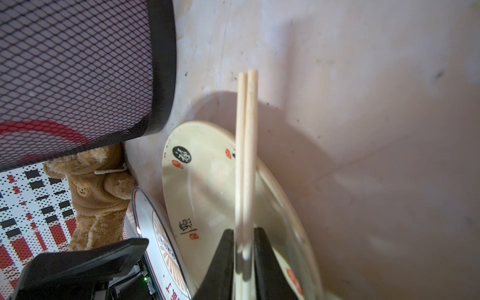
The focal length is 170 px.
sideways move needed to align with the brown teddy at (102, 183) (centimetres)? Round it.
28 centimetres left.
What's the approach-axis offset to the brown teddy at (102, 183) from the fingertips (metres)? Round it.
0.21 metres.
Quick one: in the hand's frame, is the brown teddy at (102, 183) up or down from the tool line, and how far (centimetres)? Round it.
12 centimetres down.
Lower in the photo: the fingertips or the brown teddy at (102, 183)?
The fingertips.
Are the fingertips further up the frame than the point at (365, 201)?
No.
